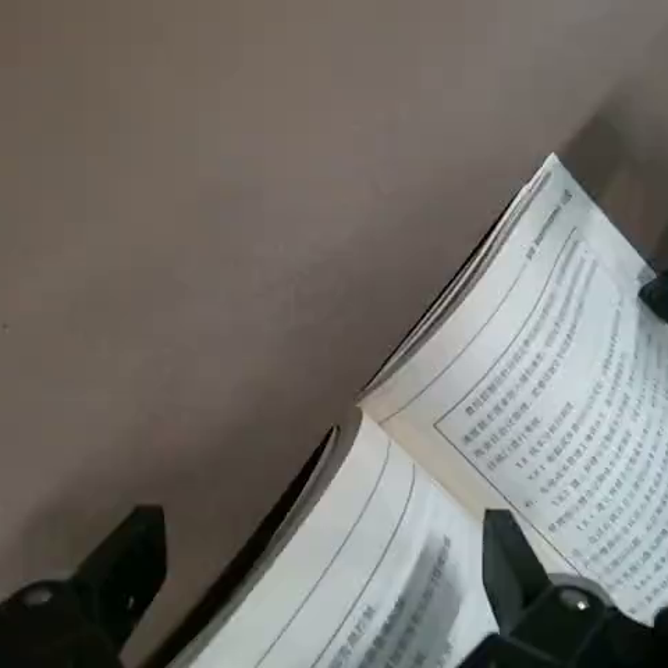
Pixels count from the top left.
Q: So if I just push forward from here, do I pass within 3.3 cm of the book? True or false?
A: False
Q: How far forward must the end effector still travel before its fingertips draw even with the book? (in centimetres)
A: 4.7
